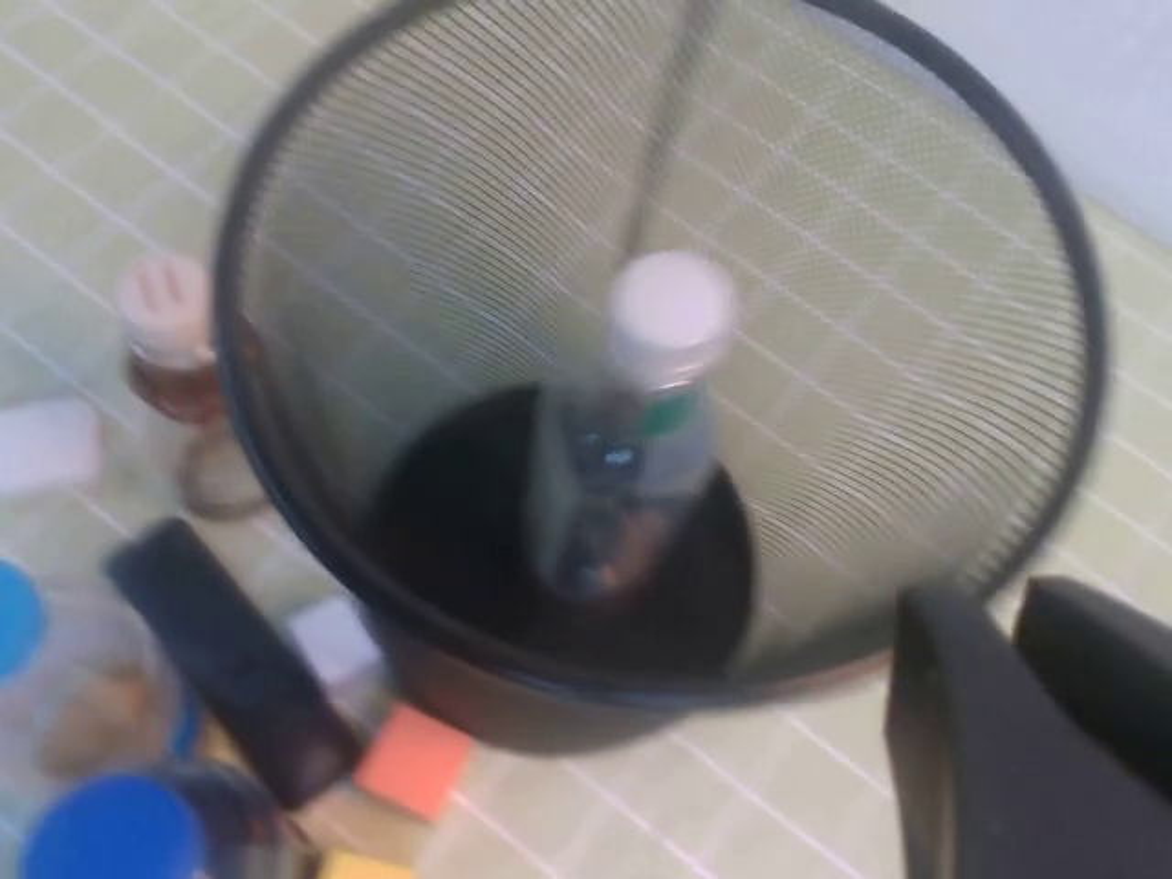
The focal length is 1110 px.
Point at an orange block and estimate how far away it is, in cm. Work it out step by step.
Position in the image: (412, 764)
Edge pixels: (375, 742), (455, 782)
Size in the image = √((455 − 375)² + (782 − 742)²) = 89 px
Physical size ≈ 3.7 cm
Depth = focal length × physical size ÷ size in the image = 1110 × 3.7 ÷ 89 = 46.1 cm
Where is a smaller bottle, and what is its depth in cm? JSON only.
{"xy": [165, 292], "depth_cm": 40.8}
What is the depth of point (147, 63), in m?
0.640
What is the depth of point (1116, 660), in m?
0.098
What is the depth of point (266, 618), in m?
0.515
